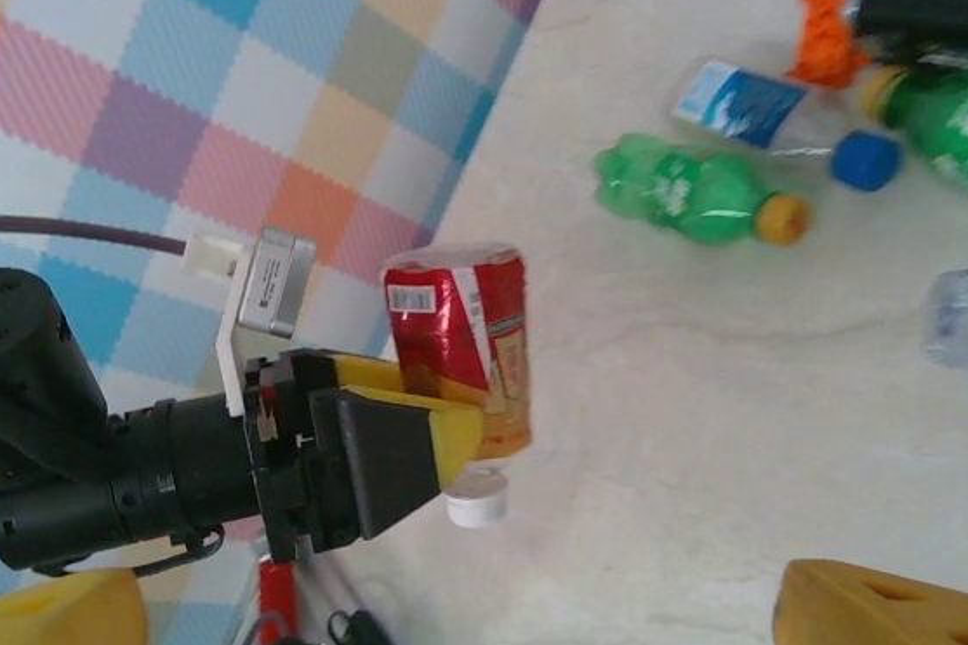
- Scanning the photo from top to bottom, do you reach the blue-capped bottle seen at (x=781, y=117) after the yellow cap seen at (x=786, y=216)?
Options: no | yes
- no
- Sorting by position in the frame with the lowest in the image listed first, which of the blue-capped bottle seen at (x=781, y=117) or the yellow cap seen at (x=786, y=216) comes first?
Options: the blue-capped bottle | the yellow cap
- the yellow cap
